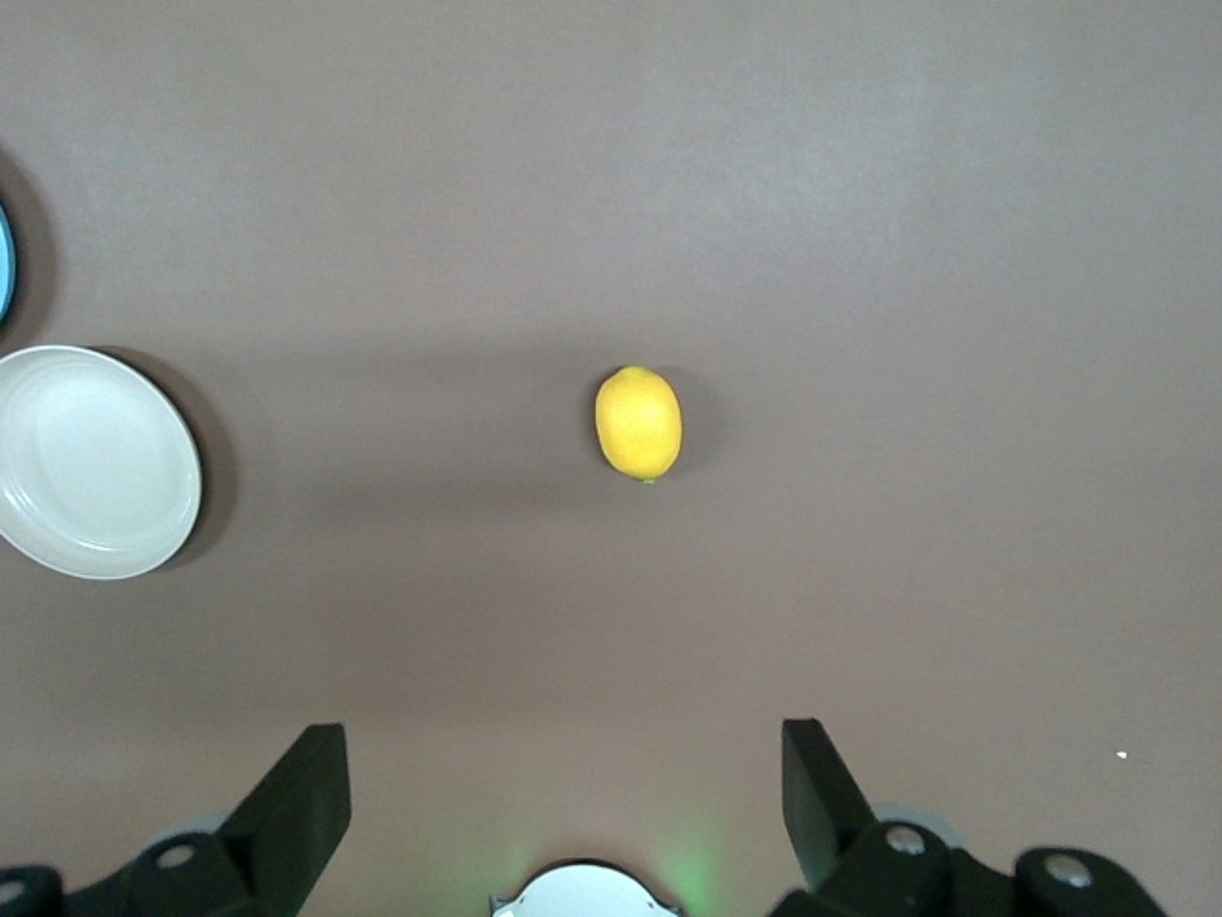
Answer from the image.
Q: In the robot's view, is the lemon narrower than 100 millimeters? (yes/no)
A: yes
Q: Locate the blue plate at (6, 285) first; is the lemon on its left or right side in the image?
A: right
